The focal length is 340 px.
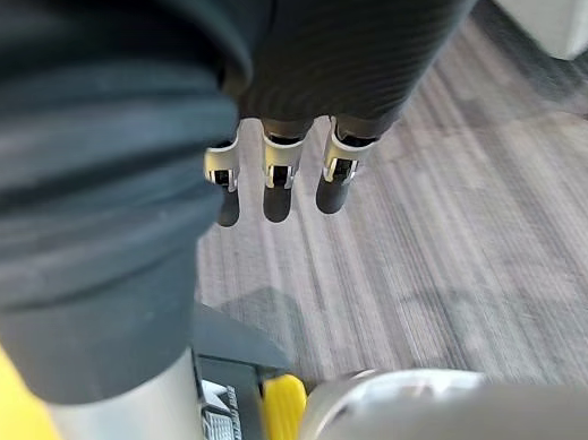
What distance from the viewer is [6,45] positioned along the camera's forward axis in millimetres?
34

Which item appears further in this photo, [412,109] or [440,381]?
[412,109]

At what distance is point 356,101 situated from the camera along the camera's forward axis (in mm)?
82

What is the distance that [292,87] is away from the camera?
0.07m

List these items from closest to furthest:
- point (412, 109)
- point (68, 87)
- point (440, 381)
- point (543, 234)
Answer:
point (68, 87) → point (440, 381) → point (543, 234) → point (412, 109)

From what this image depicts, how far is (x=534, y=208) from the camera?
0.58 m

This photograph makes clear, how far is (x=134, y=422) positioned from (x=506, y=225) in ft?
2.10

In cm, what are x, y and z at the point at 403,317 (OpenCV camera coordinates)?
(17.9, 16.1, 58.0)

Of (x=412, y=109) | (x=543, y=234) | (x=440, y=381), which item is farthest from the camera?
(x=412, y=109)

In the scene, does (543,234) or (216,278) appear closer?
(543,234)

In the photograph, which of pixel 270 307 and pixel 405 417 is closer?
pixel 405 417

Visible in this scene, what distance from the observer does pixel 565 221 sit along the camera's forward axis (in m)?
0.56

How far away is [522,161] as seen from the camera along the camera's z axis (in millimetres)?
617

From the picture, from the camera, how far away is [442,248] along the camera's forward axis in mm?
606

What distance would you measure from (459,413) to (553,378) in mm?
522

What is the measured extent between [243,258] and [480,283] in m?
0.44

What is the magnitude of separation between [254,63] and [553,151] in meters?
0.69

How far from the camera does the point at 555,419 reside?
8.4cm

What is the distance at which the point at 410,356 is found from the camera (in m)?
0.55

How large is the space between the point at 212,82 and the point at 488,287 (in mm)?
602

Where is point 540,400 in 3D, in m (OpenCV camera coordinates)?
(0.062, 0.046, 0.091)

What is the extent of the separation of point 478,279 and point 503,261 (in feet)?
0.15

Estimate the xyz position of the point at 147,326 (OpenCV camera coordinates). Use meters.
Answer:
(-0.025, 0.018, 0.055)
